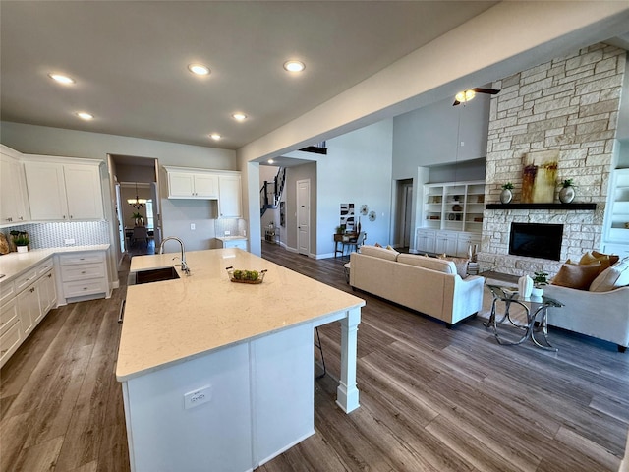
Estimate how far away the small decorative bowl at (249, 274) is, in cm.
234.2
